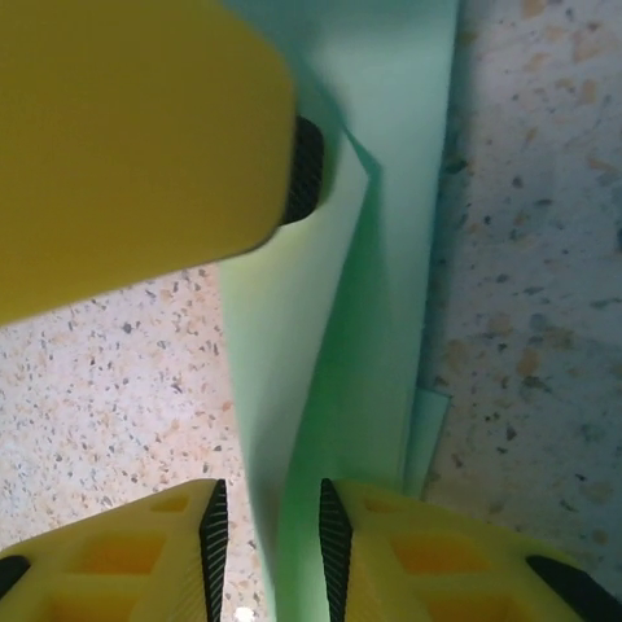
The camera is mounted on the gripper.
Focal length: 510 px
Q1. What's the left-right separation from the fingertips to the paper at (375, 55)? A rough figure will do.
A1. 17 mm to the right

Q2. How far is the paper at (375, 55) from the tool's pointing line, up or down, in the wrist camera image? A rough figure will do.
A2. 74 mm up

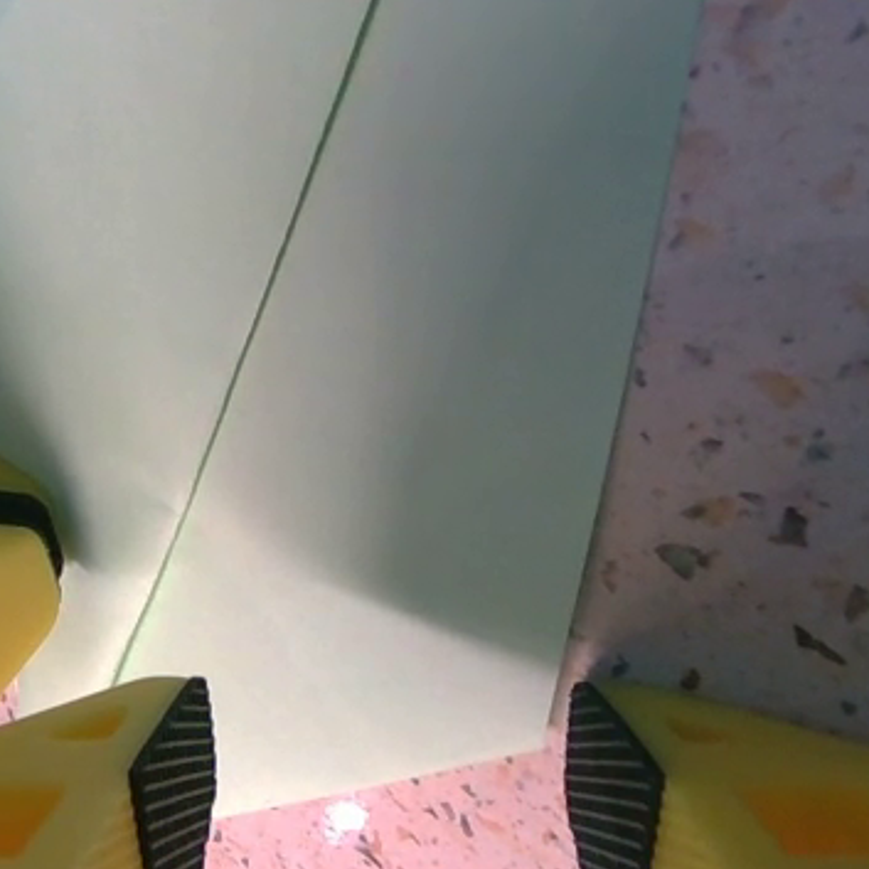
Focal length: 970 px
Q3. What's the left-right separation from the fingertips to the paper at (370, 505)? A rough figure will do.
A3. 2 mm to the left

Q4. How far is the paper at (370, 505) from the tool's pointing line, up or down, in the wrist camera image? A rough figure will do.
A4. 14 mm up

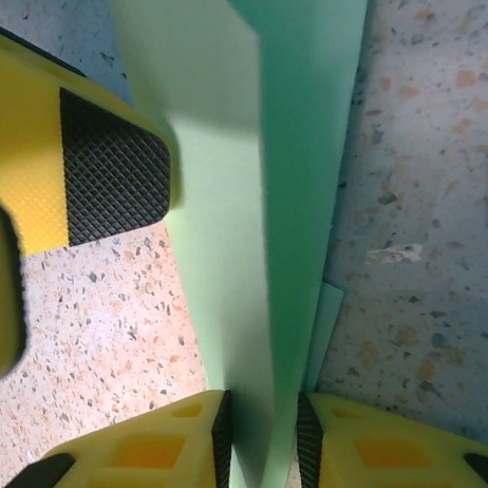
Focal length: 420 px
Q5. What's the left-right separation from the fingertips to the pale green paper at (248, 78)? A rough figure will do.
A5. 4 mm to the left

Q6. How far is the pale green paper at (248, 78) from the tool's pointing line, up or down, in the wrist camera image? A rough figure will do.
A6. 68 mm up

